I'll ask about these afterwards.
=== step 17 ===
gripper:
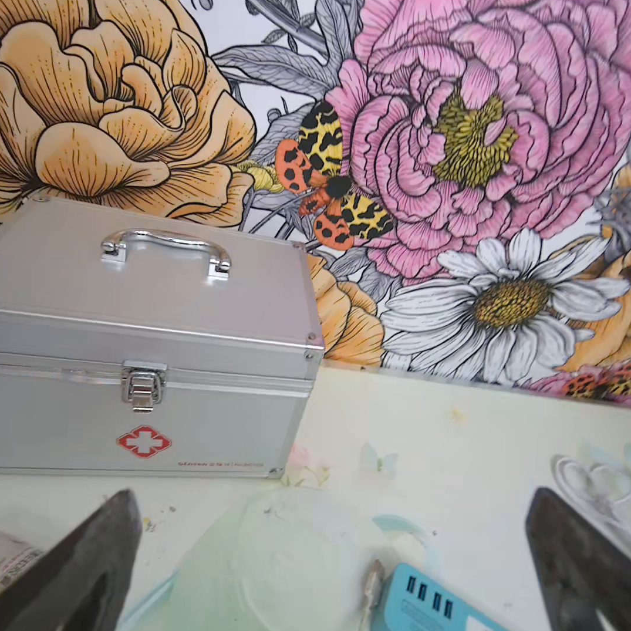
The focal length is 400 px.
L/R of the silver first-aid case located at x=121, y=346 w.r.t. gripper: left
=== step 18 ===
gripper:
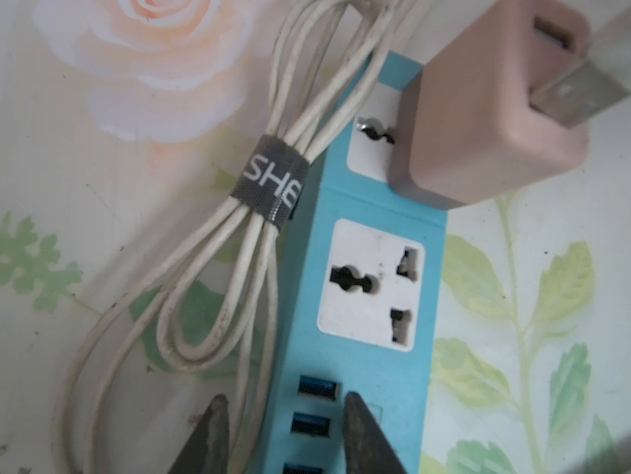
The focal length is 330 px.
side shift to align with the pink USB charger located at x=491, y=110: right: 4.6 cm
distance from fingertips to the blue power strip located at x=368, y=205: 6.5 cm
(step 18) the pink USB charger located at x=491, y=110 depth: 7.5 cm
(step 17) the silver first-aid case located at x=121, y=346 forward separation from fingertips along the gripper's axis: 15.2 cm
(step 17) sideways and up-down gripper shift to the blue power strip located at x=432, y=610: right: 7.4 cm, down: 26.0 cm
